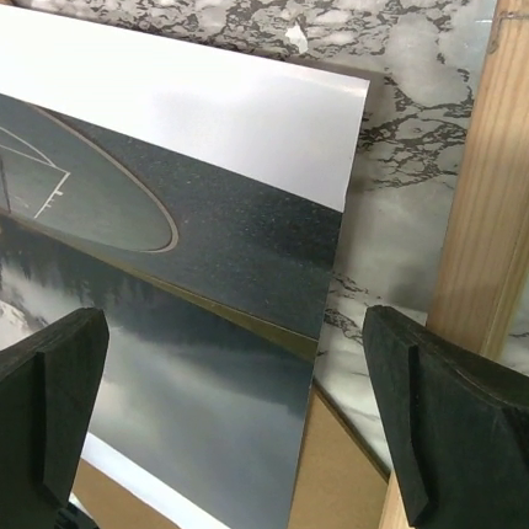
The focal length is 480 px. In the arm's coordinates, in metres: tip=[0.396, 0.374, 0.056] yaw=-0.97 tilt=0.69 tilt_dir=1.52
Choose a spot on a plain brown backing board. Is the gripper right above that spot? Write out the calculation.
Plain brown backing board: pixel (342, 485)
Going straight down, the gripper lands at: (284, 276)
Gap right in the image: about 0.028 m
Gap up in the image: about -0.098 m
Image right, in the arm's axes = (cos(yaw), sin(yaw)) = (cos(-0.97), sin(-0.97)) = (0.565, -0.825)
Image up, in the arm's axes = (-sin(yaw), cos(yaw)) = (0.825, 0.565)
Move = gap right * image right + gap up * image up = 0.028 * (0.565, -0.825) + (-0.098) * (0.825, 0.565) = (-0.065, -0.078) m
Target = tip + move = (0.396, 0.374) + (-0.065, -0.078) = (0.331, 0.296) m
Distance to move = sqrt((-0.065)^2 + (-0.078)^2) = 0.102 m
Lined up (within 0.02 m)? 0.102 >= 0.02, so no
